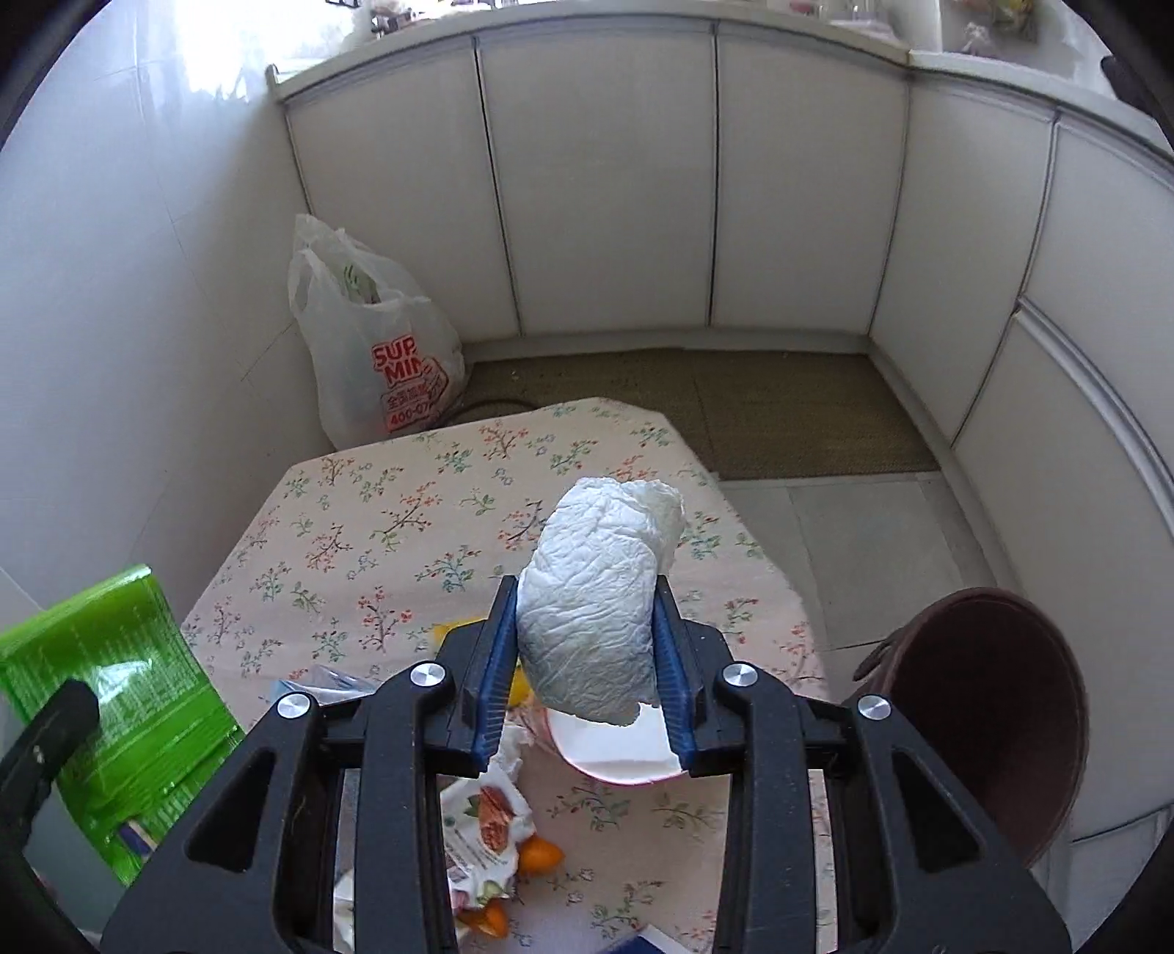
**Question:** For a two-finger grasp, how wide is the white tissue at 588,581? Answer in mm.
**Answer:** approx. 32 mm

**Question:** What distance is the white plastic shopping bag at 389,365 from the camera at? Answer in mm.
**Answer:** approx. 739 mm

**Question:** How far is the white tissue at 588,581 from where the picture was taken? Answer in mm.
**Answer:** approx. 101 mm

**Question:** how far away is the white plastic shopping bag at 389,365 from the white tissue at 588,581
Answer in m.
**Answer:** approx. 0.764 m

